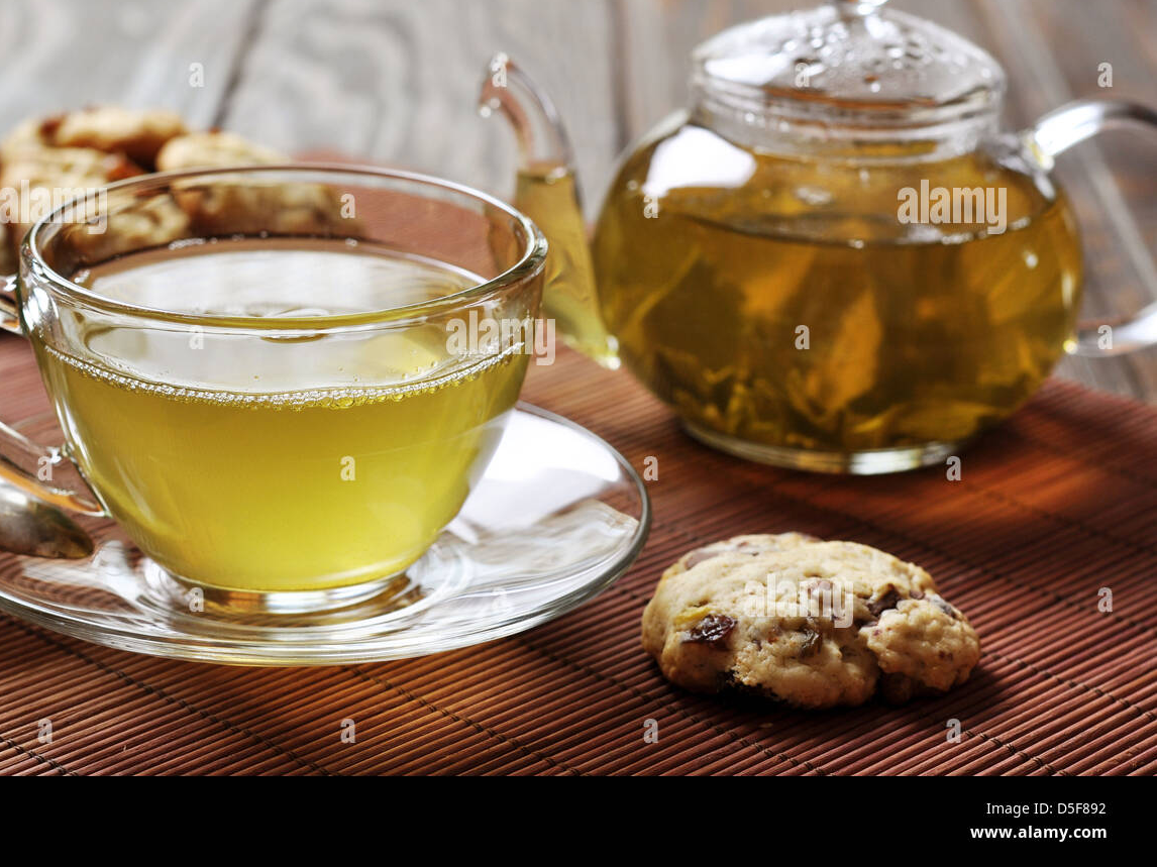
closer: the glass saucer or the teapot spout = the glass saucer
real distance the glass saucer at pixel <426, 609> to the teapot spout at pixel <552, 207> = 0.137 m
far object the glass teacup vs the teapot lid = the teapot lid
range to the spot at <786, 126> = 0.529 m
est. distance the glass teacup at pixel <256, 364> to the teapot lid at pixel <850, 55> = 0.166 m
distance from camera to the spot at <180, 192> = 0.490 m
